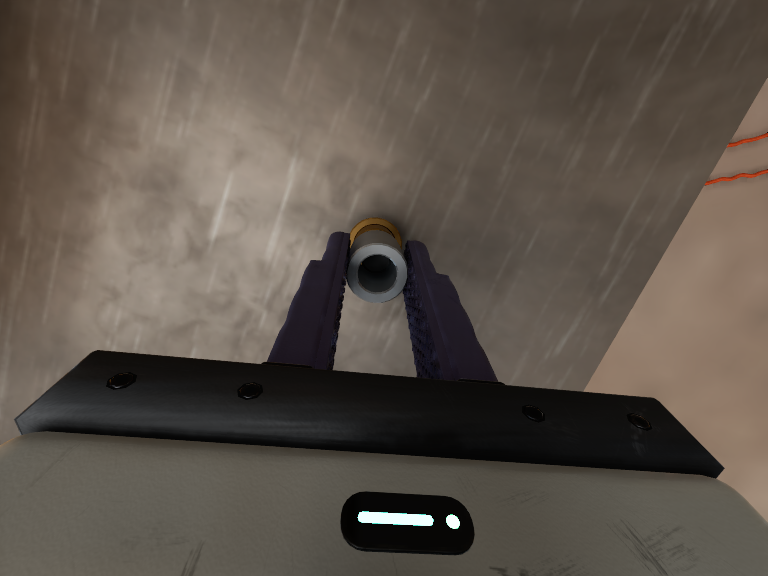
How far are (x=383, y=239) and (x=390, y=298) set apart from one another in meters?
0.031

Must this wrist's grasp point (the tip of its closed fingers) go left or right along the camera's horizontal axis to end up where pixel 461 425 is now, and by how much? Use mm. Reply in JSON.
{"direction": "right", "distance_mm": 20}

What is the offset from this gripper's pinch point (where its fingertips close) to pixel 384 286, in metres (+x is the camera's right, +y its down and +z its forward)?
(0.005, 0.018, -0.017)

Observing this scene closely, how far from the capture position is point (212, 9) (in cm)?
22.3

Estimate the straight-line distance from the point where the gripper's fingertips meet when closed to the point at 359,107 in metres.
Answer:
0.110

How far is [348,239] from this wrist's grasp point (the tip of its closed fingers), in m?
0.024

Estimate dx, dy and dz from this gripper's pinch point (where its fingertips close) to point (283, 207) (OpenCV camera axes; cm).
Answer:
(-6.8, -3.9, 4.8)

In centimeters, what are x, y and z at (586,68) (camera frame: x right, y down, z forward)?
(13.9, -15.0, 24.3)

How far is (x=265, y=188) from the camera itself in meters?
0.252

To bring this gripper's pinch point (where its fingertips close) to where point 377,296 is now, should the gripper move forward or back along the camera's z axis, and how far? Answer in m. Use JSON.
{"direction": "back", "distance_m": 0.024}

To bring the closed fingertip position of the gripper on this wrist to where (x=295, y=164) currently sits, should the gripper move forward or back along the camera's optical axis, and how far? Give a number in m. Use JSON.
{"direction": "forward", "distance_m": 0.041}

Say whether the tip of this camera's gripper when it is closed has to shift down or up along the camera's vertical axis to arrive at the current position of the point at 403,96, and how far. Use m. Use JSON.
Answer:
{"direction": "up", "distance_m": 0.111}

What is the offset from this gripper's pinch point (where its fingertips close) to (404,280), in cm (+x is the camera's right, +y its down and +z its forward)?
(1.5, 1.5, -2.6)

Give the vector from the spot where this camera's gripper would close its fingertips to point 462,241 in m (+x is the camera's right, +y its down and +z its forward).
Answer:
(0.064, -0.016, 0.061)

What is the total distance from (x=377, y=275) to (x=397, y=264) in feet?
0.117

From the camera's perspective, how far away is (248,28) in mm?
227

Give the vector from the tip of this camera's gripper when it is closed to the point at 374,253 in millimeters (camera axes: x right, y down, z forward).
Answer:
(0, 2, -31)

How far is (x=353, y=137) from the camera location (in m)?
0.246

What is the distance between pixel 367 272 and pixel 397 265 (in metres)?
0.039

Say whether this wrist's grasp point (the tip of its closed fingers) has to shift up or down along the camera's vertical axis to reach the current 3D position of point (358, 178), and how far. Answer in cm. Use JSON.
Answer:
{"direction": "up", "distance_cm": 5.9}
